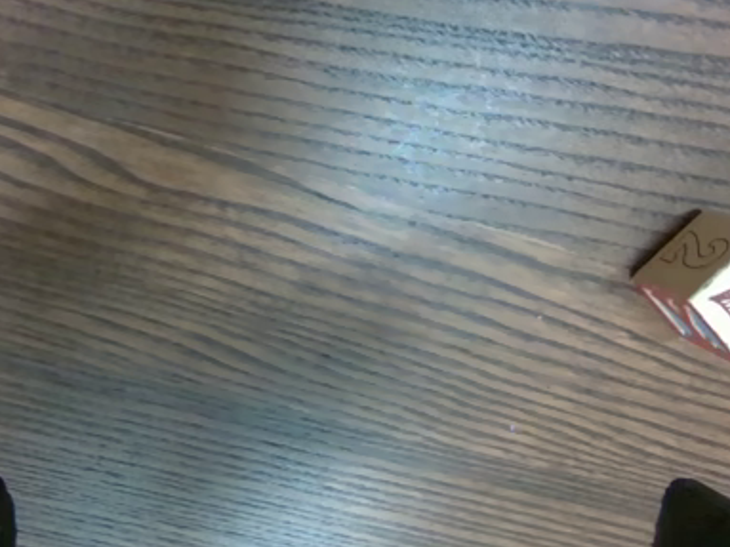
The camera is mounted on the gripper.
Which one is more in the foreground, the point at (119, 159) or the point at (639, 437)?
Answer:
The point at (119, 159).
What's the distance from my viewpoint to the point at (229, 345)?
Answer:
18.8 cm.
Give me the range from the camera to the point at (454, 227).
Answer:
19.0 cm.
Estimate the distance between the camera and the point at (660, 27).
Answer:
18.6 cm.
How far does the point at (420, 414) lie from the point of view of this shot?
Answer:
20.0 cm.
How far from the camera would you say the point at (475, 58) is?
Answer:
18.1 cm.
